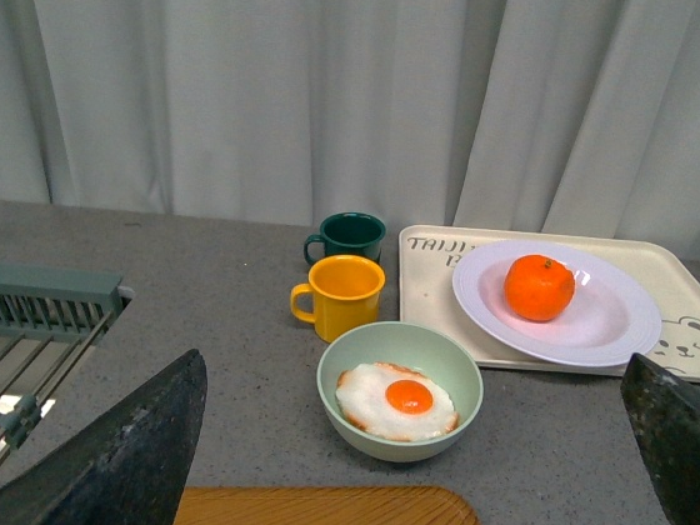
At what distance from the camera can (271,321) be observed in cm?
55.5

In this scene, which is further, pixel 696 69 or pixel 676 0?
pixel 696 69

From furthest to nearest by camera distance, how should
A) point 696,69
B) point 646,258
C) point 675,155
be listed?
point 646,258, point 675,155, point 696,69

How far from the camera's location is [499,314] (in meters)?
0.567

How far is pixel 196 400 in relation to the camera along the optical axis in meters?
0.095

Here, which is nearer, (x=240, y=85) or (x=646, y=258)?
(x=240, y=85)

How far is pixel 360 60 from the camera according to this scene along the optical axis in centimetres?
61.5

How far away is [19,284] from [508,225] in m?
0.634

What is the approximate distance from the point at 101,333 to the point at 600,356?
0.557 m

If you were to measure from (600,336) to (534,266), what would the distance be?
10.9cm

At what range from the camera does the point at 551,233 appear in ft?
2.326

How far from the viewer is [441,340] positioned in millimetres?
449

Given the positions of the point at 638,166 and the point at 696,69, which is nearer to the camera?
the point at 696,69

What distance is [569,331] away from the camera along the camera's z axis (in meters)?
0.551

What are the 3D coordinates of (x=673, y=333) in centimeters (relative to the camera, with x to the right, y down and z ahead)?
(37.0, 8.1, 55.4)

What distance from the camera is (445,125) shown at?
2.085ft

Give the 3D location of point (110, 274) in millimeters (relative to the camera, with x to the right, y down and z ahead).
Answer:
(-300, 15, 631)

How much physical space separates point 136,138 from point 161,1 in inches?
7.22

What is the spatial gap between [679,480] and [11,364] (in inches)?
26.22

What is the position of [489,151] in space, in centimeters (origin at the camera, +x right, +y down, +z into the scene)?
(18.1, -14.3, 64.7)

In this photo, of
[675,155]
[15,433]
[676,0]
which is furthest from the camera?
[675,155]

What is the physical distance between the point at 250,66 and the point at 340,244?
0.257 metres

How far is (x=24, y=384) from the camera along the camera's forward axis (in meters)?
0.540
